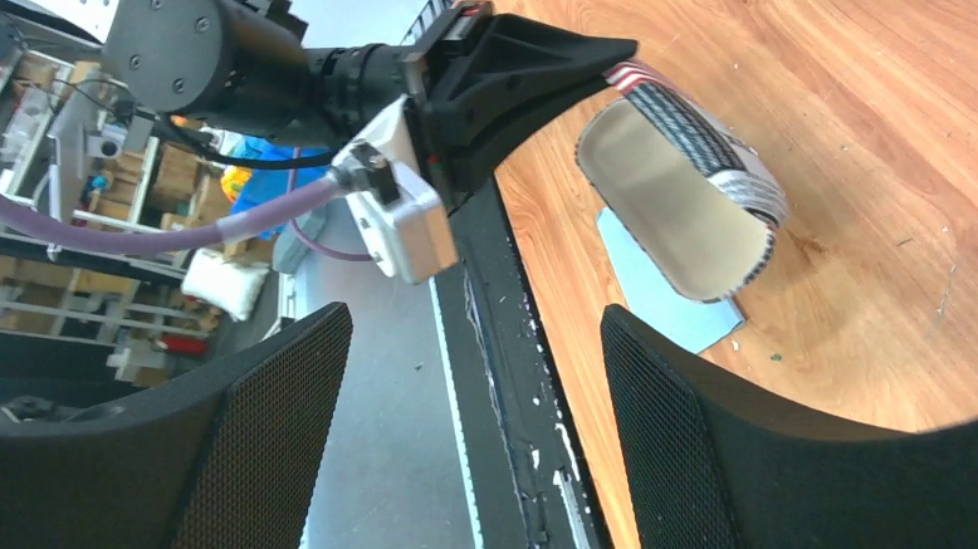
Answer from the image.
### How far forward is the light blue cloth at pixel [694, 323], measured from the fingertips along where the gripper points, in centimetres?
About 10.7 centimetres.

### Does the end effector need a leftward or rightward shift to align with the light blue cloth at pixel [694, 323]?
Right.

